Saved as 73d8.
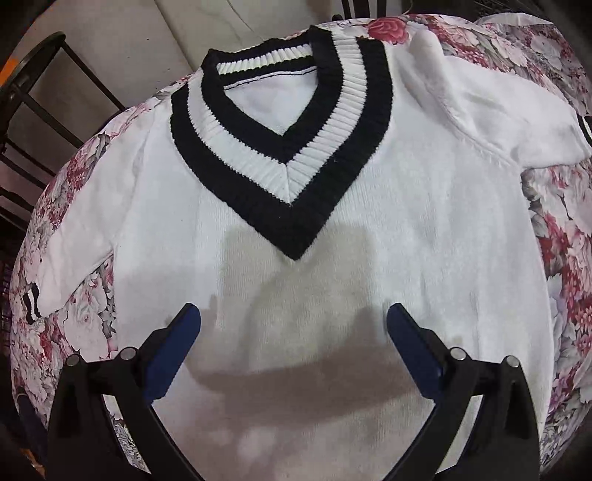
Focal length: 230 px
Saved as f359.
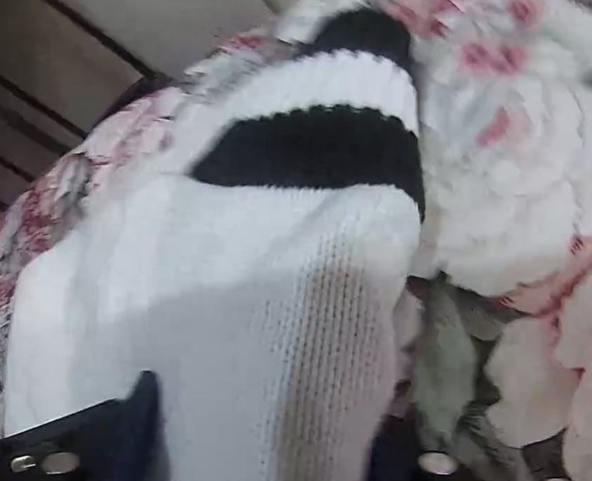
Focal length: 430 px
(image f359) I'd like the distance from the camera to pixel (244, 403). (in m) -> 0.090 m
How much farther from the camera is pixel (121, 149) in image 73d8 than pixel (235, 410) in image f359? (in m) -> 0.119 m
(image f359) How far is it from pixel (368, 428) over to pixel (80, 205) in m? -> 0.262 m
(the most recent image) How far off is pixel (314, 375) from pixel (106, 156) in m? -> 0.252 m
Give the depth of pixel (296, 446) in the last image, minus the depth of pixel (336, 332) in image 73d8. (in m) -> -0.029 m
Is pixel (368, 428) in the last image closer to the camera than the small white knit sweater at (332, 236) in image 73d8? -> Yes
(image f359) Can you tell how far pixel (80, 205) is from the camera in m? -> 0.277 m
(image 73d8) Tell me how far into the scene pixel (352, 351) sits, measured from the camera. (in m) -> 0.108 m
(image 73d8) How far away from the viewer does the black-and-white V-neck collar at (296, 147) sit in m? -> 0.151 m
